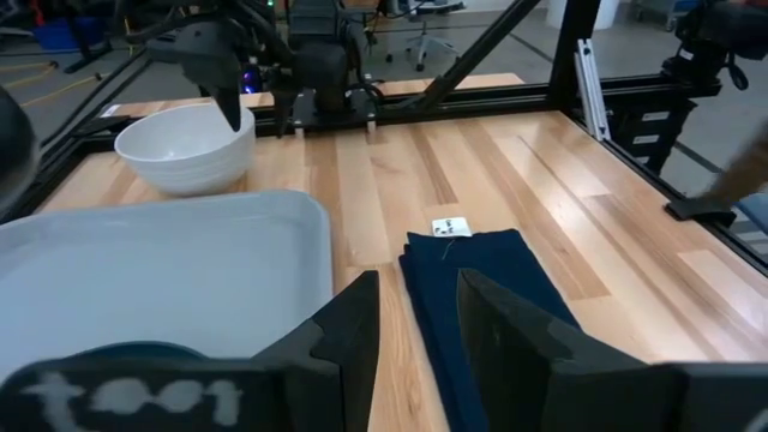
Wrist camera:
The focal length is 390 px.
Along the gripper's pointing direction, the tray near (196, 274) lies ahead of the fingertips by 8.8 in.
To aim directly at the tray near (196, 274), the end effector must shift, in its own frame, down.
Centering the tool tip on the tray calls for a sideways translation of 7.4 in left.
